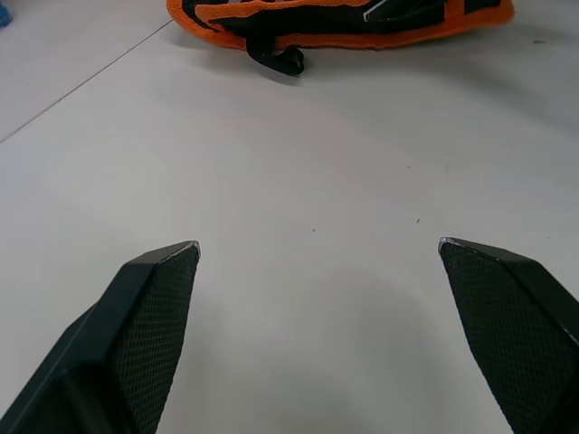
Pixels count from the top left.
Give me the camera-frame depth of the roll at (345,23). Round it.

It's roughly 8 inches from the lens.

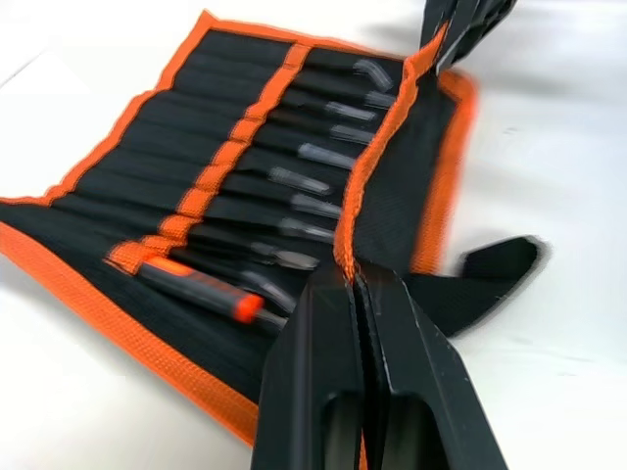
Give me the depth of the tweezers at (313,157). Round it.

It's roughly 7 inches from the lens.

